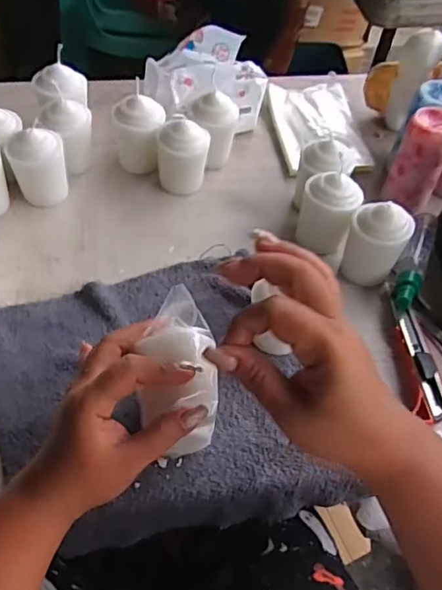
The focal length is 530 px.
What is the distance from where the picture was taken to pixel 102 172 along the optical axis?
25.61 inches

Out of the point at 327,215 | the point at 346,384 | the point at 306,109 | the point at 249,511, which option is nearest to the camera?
the point at 346,384

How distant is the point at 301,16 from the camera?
1.75m

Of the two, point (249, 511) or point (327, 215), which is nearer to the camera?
point (249, 511)

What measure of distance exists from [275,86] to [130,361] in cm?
55.4

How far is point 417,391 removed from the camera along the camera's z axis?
463mm

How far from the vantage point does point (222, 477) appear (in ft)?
1.32

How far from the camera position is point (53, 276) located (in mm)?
535

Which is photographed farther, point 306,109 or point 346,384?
point 306,109

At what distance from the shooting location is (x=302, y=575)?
489 millimetres

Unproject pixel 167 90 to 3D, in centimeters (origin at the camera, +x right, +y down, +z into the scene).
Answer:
(-6.4, -22.3, 66.4)

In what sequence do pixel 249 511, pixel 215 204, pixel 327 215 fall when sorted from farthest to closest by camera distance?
pixel 215 204
pixel 327 215
pixel 249 511

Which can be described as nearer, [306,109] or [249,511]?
[249,511]

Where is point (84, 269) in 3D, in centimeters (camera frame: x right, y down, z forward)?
(-14.0, -2.2, 54.6)

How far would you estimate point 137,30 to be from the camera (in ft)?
5.01

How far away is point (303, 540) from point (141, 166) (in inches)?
17.73

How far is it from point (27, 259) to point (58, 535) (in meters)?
0.32

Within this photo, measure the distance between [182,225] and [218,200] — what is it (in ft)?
0.19

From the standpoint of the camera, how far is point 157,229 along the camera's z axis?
0.59 metres

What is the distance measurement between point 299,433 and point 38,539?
175 millimetres

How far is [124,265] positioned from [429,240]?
0.32 metres

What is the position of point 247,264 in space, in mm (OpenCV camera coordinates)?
(14, -14, 305)

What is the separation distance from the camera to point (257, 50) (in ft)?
4.92
